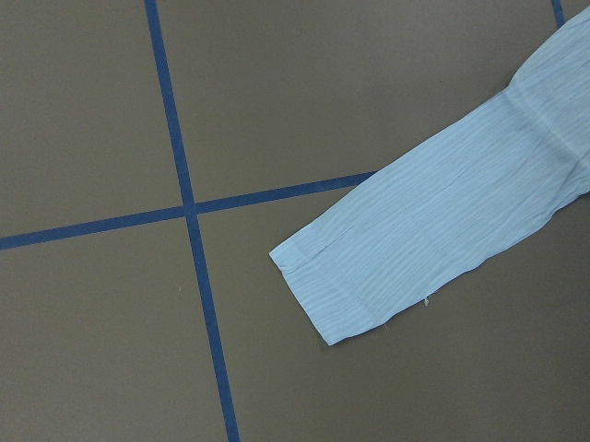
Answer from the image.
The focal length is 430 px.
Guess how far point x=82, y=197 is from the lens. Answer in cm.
36.5 cm

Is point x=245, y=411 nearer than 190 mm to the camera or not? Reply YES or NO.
NO

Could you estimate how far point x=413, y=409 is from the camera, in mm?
392 mm

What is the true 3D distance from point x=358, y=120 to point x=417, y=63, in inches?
3.2 in

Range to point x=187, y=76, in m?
0.383 m

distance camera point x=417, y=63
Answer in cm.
41.2 cm

